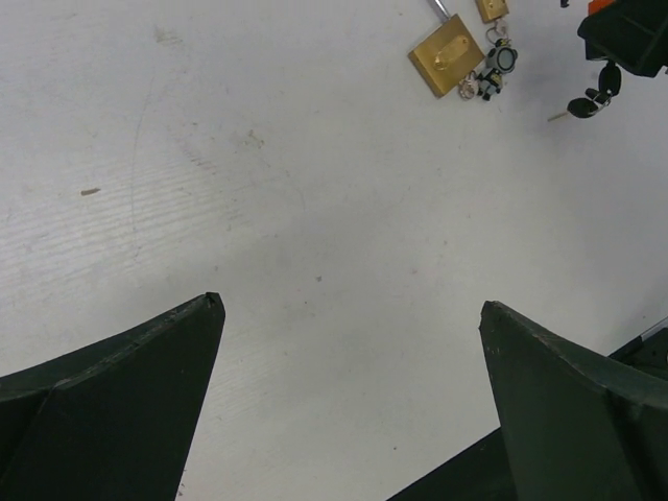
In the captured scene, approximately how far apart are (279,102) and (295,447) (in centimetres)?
29.4

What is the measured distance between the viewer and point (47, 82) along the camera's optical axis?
329 mm

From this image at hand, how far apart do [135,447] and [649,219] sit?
62.3 centimetres

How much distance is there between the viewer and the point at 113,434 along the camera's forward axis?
0.296 feet

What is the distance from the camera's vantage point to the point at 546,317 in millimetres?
482

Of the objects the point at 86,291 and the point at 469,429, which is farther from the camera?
the point at 469,429

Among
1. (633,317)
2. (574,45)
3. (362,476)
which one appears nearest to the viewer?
(362,476)

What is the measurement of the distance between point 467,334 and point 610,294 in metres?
0.209

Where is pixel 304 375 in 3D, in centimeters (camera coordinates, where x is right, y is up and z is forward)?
(-2.5, -10.8, 39.3)

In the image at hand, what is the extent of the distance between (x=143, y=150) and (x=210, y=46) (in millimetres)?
98

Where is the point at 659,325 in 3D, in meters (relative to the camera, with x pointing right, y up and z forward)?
(0.416, -0.096, 0.545)

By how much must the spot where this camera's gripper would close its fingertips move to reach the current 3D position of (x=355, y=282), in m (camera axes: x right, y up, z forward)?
(0.015, -0.010, 0.258)

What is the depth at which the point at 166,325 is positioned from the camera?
11.6 centimetres

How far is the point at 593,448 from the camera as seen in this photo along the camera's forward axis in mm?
72

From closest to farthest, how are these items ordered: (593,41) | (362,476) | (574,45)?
(593,41) → (362,476) → (574,45)

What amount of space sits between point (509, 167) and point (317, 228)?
21.9cm

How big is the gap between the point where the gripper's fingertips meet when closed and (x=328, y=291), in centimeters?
25.0

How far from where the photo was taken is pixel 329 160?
397 mm

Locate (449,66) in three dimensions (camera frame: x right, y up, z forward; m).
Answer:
(0.109, 0.173, 0.418)

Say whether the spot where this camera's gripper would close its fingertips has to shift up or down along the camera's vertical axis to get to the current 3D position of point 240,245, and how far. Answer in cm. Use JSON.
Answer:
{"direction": "up", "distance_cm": 2.2}

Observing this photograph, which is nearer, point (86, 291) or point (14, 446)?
point (14, 446)

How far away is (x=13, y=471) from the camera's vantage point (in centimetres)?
6.7

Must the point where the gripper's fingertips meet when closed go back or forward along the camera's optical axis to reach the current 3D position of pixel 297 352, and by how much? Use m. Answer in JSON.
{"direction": "forward", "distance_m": 0.241}

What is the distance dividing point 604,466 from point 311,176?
1.129 feet

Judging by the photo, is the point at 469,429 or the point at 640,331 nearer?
the point at 469,429

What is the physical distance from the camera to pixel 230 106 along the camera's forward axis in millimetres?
369

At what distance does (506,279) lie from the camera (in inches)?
18.23
